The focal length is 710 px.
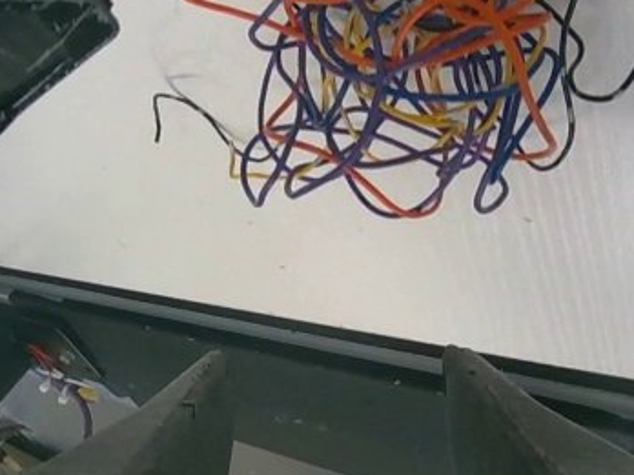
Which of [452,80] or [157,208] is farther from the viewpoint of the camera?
[157,208]

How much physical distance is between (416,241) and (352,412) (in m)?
0.165

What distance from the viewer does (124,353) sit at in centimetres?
52.5

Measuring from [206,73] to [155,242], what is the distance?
0.140 m

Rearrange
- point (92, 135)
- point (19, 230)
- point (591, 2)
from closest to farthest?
point (591, 2), point (92, 135), point (19, 230)

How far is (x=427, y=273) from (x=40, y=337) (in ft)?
1.270

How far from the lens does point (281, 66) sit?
248 millimetres

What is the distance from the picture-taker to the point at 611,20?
18.1 centimetres

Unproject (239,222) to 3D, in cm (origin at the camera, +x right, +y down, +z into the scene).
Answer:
(-3.6, -0.6, 33.3)

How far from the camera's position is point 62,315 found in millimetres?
538

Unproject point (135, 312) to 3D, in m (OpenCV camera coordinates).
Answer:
(-0.121, 0.050, 0.479)

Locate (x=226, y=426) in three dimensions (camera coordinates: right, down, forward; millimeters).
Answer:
(-17, 37, 137)

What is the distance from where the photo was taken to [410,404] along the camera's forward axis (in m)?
0.372

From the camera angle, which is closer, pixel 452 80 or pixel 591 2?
pixel 591 2

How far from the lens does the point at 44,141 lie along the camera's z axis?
367mm

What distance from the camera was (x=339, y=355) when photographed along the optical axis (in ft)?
1.249

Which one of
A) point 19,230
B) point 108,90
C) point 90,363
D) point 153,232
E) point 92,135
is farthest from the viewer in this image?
point 90,363

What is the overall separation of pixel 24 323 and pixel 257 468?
0.719ft

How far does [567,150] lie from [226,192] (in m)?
0.157

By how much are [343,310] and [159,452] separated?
0.839ft

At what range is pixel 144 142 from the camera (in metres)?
0.323

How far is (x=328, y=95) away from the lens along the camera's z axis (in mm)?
245

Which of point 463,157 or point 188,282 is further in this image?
point 188,282
